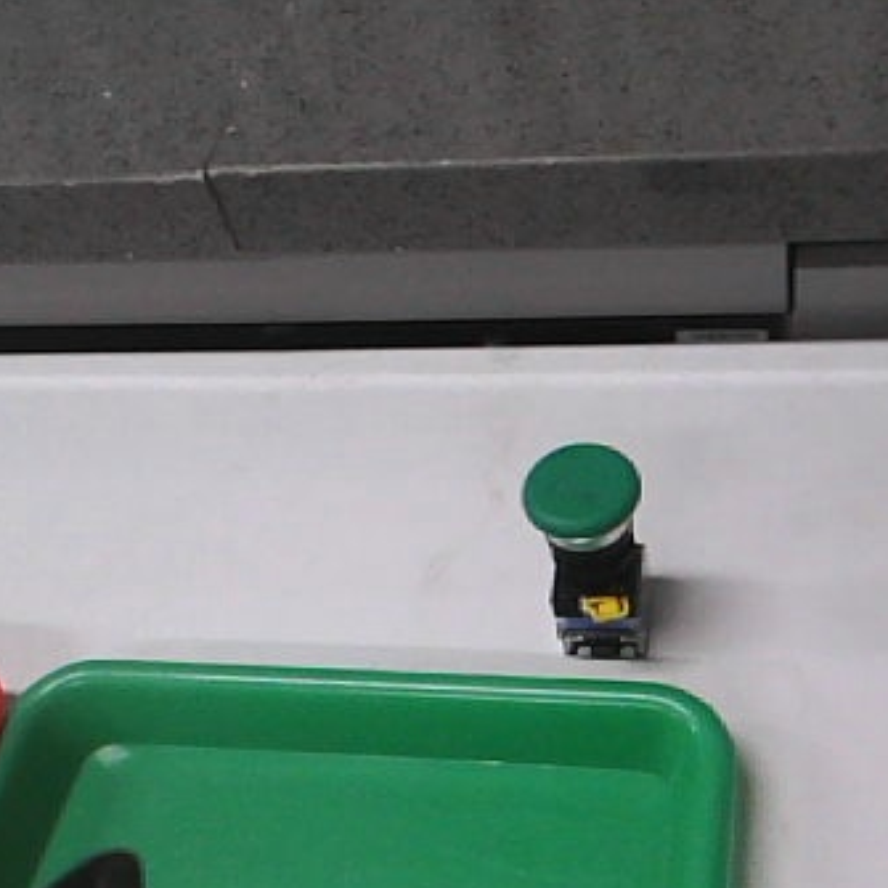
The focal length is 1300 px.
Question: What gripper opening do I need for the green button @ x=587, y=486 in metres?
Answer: 0.037 metres

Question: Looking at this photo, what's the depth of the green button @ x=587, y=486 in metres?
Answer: 0.412 metres

